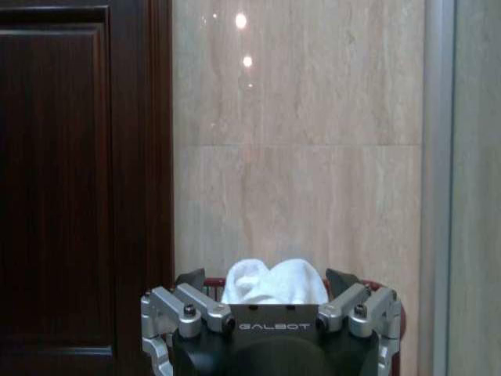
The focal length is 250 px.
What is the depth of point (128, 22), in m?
0.616
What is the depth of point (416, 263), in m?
0.521
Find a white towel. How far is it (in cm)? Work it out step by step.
Location: (273, 283)
Edge pixels: (226, 280), (322, 281)
Span in pixels = sqrt((322 - 226)^2 + (281 - 280)^2) = 96 px
Physical span: about 16.5 cm
Depth = focal length * physical span / span in pixels = 250 * 16.5 / 96 = 43.0 cm
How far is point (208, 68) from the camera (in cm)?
51.8
